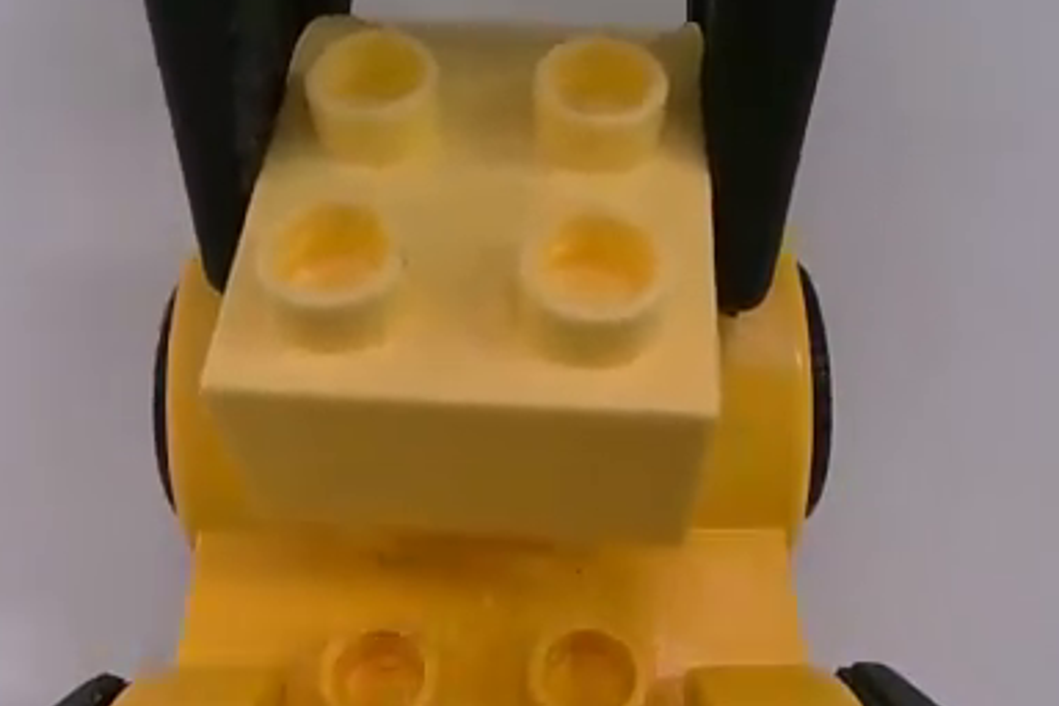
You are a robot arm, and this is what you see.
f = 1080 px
[request] From the camera's view, which side of the pale yellow block at 395,384 should I push, right or left, to slide it away from the black wheel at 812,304? Format: JSON
[reply] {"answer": "right"}
[request] Suppose I rotate this shot 90° counterclockwise to make it portrait. Will the black wheel sit higher or lower in the frame than the pale yellow block at 395,384? Format: JSON
[reply] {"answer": "higher"}
